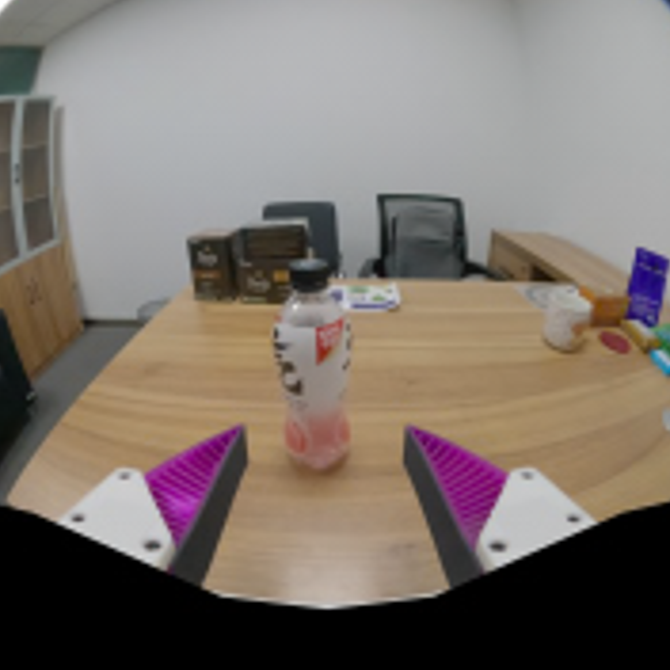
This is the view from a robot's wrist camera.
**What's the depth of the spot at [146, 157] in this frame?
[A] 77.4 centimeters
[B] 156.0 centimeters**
B

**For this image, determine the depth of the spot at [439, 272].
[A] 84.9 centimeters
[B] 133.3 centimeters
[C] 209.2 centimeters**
B

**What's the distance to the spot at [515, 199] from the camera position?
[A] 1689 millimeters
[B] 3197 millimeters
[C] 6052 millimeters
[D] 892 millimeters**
A

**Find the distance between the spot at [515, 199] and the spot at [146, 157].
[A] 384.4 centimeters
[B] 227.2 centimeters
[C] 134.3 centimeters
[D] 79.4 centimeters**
B

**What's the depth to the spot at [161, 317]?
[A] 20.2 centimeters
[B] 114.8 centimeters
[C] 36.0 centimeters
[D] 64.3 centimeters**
D

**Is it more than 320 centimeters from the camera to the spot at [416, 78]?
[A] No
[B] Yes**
A

